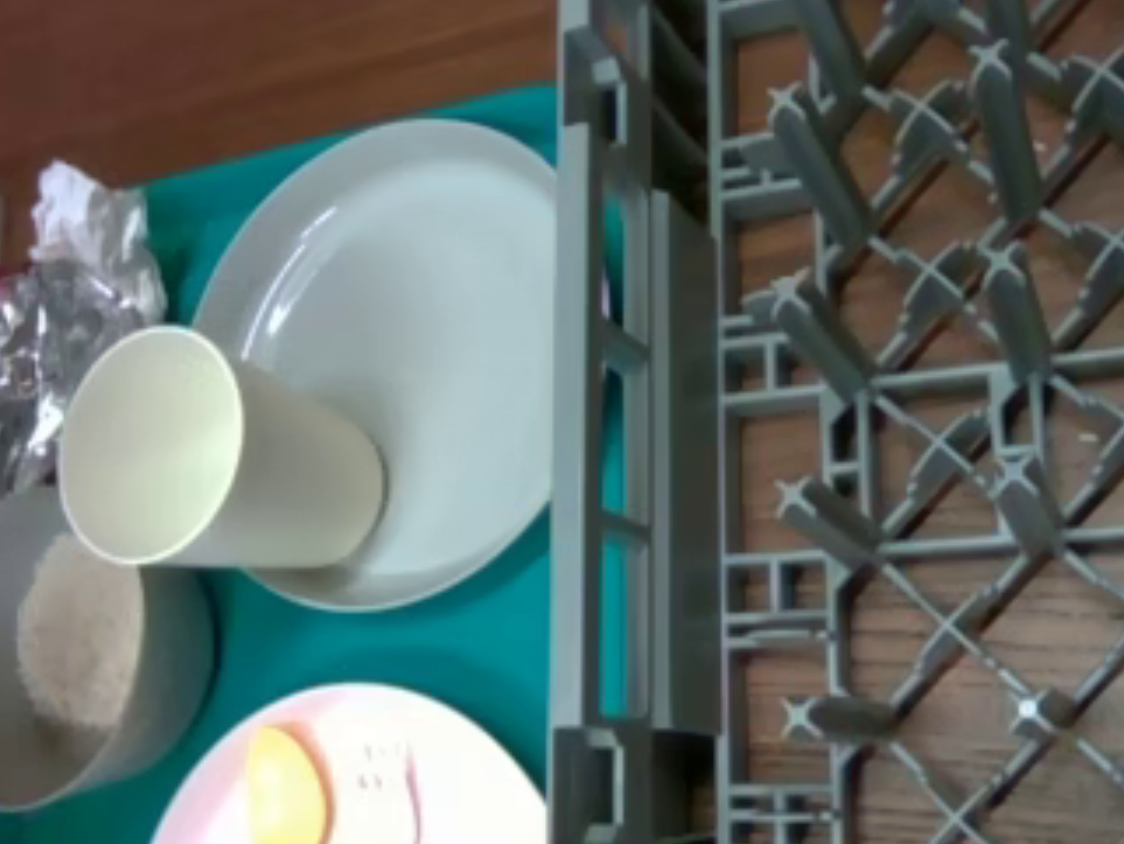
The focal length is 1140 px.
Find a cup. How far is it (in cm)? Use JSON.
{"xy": [222, 471], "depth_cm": 34.2}
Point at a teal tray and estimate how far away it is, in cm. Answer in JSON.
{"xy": [453, 646], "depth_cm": 40.5}
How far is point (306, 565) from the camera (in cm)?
41.1
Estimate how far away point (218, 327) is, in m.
0.452
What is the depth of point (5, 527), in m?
0.440
